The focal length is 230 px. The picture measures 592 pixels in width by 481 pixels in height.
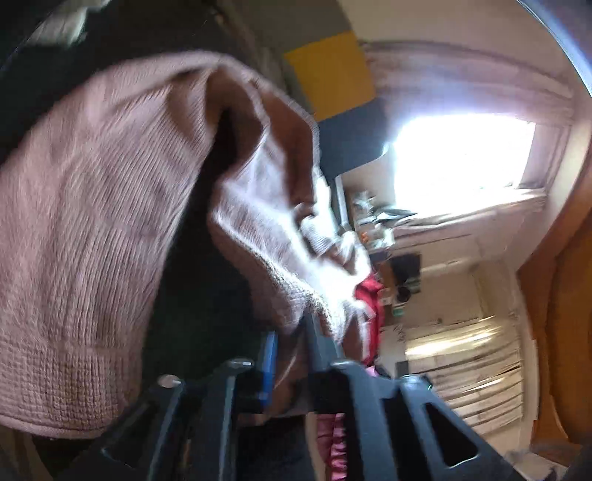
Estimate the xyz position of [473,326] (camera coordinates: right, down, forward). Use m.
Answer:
(2.716, 1.020, 2.452)

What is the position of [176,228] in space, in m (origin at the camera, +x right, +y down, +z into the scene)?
(-0.072, -0.018, 0.131)

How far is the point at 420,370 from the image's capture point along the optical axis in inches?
101.31

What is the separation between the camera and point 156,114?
11.8 centimetres

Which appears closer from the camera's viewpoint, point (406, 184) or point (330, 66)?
point (330, 66)

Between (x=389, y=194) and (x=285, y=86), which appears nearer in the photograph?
(x=285, y=86)

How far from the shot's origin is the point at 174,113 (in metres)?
0.129

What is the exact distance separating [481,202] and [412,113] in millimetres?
1256

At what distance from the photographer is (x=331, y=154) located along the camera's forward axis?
107.1 centimetres

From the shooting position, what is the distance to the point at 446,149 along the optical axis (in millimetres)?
1292

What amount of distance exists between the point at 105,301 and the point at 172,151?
0.106 metres

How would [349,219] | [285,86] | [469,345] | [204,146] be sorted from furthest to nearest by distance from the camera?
[469,345] → [349,219] → [285,86] → [204,146]

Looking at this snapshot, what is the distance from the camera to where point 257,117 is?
0.175 m

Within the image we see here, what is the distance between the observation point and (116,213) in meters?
0.093

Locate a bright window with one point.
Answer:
[459,152]

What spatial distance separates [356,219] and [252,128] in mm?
1480

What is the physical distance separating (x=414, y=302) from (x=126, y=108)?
3563mm

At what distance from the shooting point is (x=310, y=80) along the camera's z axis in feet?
2.406
